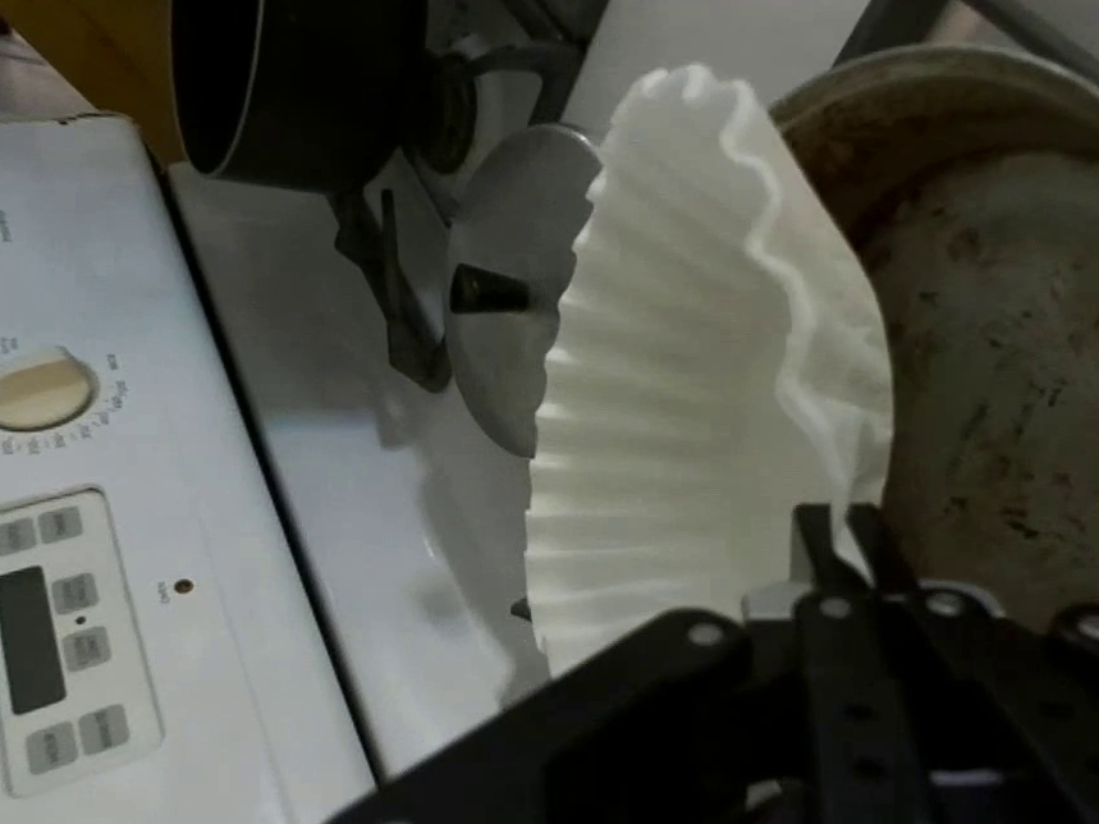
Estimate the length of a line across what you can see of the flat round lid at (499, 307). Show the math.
Physical size ≈ 14.8 cm
Edge pixels: (473, 419), (543, 124)
Size in the image = √((543 - 473)² + (419 - 124)²) = 303 px
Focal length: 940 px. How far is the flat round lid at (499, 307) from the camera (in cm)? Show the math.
Distance = focal length × physical size / size in the image = 940 × 14.8 / 303 = 45.9 cm
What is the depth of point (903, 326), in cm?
27.9
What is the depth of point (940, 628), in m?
0.122
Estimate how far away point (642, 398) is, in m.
0.221
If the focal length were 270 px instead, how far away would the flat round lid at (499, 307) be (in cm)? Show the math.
Distance = focal length × physical size / size in the image = 270 × 14.8 / 303 = 13.2 cm
